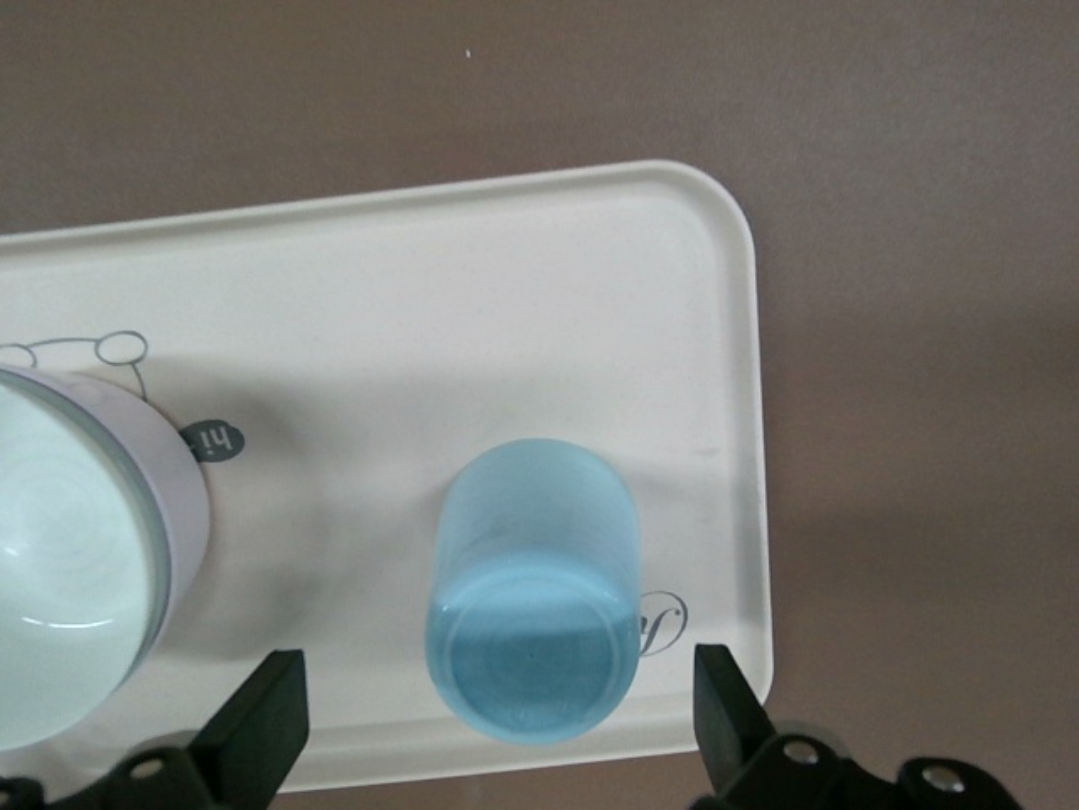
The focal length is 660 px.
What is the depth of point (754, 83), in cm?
21.8
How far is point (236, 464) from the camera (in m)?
0.24
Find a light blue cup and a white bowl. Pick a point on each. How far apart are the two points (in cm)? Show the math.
Light blue cup: pixel (533, 620), depth ≈ 16.1 cm
White bowl: pixel (103, 488), depth ≈ 18.3 cm
Gap across the image ≈ 12.5 cm
Depth gap = 18.3 - 16.1 = 2.2 cm
Total distance = √(gap across the image² + depth gap²) = √(12.5² + 2.2²) = 12.7 cm
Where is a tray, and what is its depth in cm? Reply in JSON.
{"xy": [339, 350], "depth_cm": 23.3}
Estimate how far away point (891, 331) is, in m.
0.23
